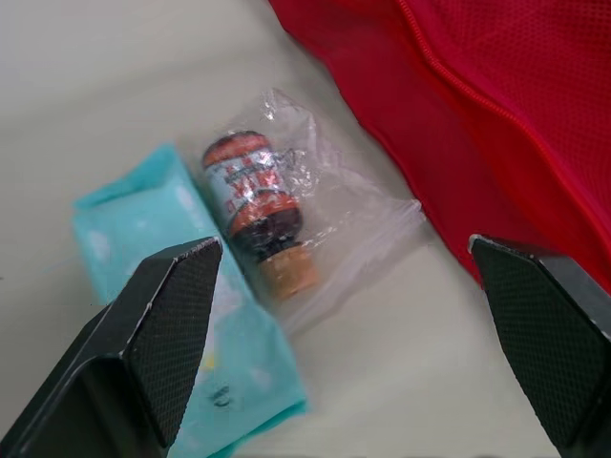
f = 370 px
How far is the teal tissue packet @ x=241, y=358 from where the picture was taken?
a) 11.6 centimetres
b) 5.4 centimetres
a
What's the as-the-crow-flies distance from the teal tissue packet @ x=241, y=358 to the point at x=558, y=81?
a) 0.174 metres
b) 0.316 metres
a
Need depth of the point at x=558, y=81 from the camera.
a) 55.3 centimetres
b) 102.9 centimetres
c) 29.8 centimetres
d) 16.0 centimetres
d
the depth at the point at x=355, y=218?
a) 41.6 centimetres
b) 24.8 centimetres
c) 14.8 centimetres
c
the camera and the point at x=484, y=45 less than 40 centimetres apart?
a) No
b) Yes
b
